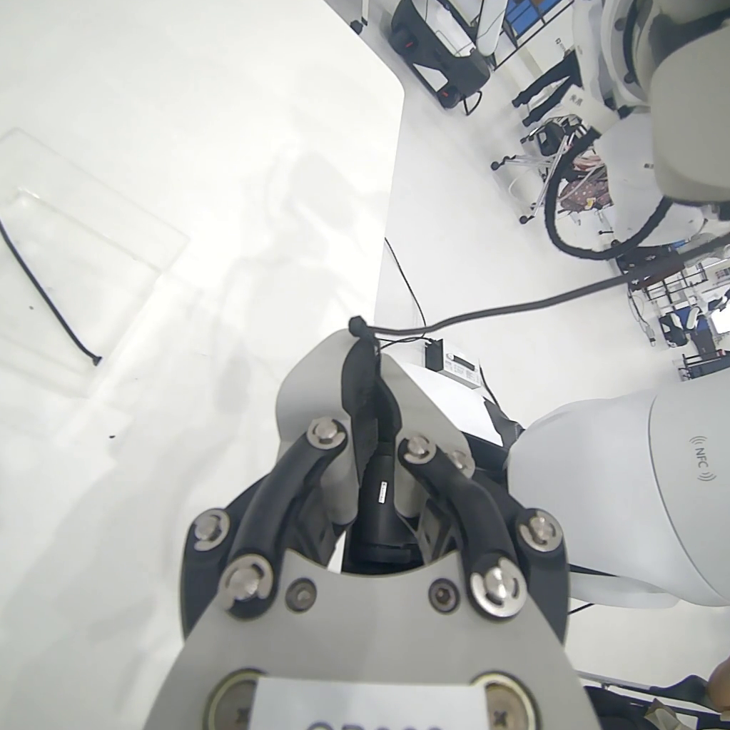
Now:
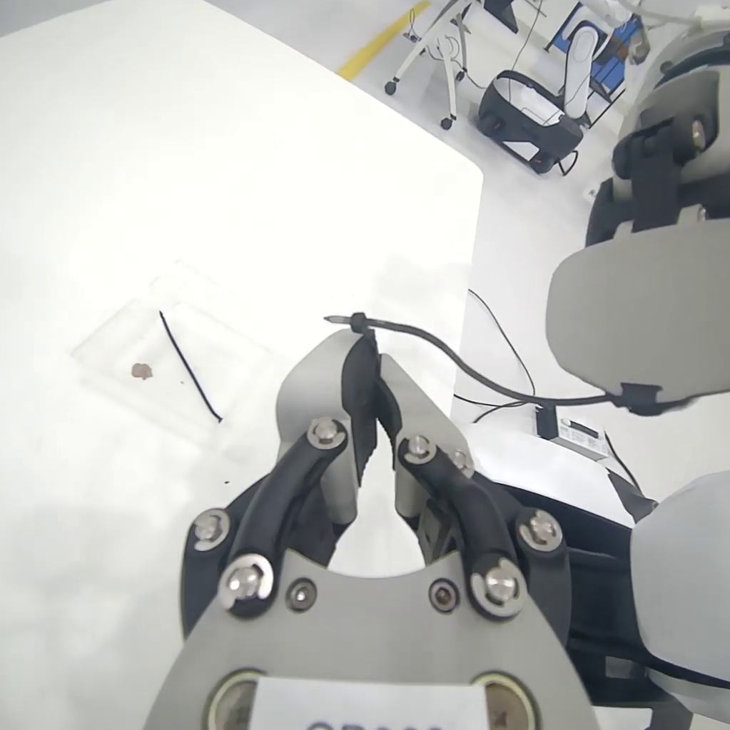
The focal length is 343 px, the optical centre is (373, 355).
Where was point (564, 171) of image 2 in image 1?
[467, 111]
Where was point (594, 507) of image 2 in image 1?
[477, 431]
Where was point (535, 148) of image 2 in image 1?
[444, 79]
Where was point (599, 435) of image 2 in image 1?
[475, 368]
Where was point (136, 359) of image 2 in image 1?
out of view
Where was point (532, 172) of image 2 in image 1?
[438, 104]
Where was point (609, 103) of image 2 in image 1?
[515, 47]
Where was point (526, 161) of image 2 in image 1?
[434, 91]
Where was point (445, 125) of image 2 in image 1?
[355, 28]
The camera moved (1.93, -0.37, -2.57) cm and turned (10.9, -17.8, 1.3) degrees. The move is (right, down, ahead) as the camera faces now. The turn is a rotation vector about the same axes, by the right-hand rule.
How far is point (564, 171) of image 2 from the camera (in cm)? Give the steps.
Match in image 1: (467, 111)
Lens distortion: too large to triangulate
Depth by eye: about 252.5 cm
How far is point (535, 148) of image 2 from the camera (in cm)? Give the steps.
Match in image 1: (444, 79)
Lens distortion: too large to triangulate
Depth by eye: about 220.1 cm
